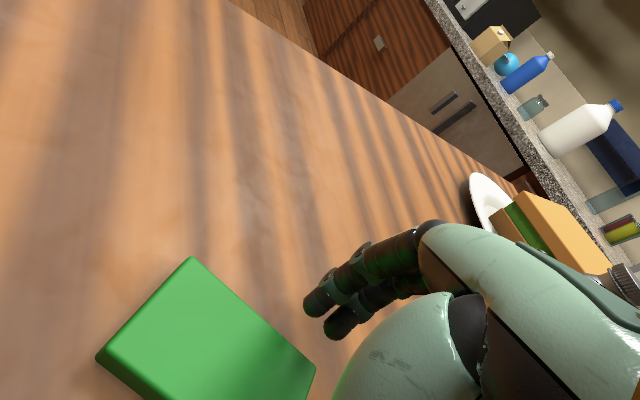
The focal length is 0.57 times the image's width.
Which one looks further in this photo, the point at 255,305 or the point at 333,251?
the point at 333,251

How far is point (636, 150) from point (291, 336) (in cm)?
248.3

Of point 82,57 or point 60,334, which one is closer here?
point 60,334

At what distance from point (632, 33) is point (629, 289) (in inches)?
124.55

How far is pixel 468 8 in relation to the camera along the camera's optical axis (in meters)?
2.329

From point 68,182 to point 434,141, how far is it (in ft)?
1.629

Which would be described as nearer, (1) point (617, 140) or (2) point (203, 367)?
(2) point (203, 367)

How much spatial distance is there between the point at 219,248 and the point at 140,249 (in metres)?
0.039

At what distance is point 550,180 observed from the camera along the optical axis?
60.90 inches

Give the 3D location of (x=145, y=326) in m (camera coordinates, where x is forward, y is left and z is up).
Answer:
(0.132, 0.062, -0.045)

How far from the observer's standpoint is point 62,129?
0.165 metres

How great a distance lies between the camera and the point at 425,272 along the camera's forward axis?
0.325ft

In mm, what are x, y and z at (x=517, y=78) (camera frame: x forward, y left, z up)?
(2080, -1112, 684)

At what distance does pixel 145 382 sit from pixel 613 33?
11.514 feet

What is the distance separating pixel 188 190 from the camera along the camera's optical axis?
0.639 ft

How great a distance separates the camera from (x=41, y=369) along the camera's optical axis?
118 millimetres

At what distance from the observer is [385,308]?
258mm

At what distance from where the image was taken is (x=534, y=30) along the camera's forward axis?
119.40 inches

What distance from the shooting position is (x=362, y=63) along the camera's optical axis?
2624 mm

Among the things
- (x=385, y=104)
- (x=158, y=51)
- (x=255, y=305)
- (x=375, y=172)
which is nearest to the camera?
(x=255, y=305)

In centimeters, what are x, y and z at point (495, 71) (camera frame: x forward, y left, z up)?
(236.0, -112.1, 82.1)

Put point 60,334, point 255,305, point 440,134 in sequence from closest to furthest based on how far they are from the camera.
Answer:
point 60,334
point 255,305
point 440,134

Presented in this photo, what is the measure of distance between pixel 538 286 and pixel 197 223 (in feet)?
0.519
